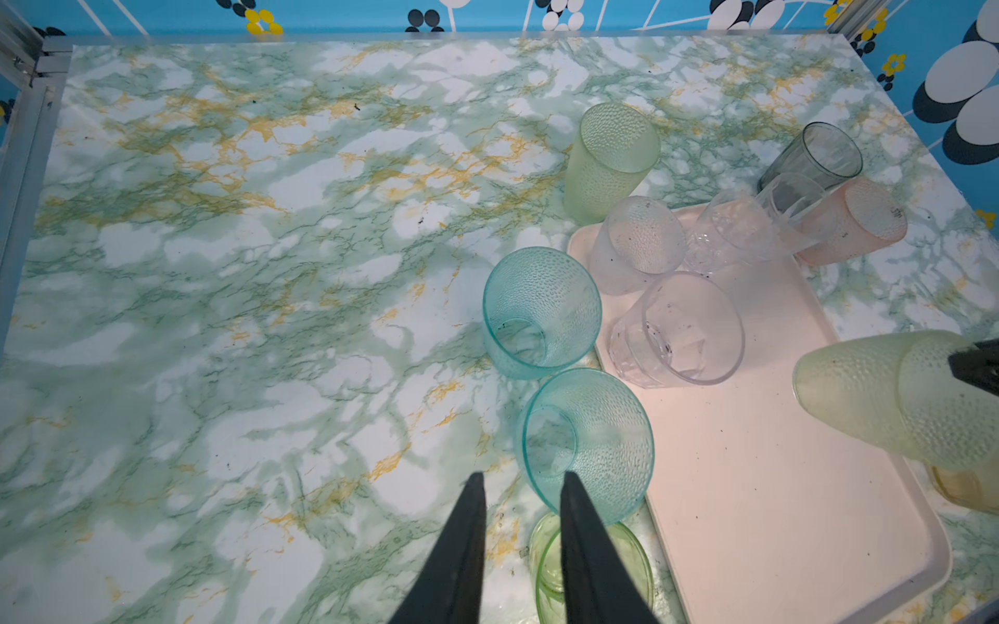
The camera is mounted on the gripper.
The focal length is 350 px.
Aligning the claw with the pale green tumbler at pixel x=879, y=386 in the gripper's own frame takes 0.211 metres to the right and 0.052 metres down.
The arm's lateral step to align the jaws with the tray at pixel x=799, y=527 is 0.251 metres to the right.
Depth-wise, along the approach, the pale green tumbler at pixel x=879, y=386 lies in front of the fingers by 0.094 metres.
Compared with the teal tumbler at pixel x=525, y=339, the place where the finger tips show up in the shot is lower.
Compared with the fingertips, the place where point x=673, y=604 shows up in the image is lower.
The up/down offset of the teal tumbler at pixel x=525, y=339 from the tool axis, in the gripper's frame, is 0.103 metres down.
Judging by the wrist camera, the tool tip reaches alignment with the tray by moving down.
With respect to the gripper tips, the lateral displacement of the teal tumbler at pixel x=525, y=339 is 0.008 metres to the right.
